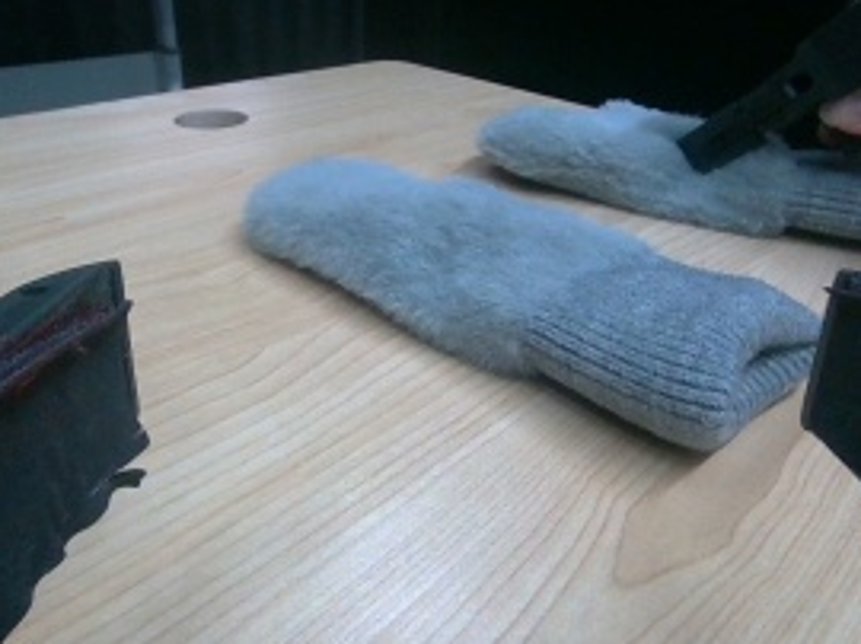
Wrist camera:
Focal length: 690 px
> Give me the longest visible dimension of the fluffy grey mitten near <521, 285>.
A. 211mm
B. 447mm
A
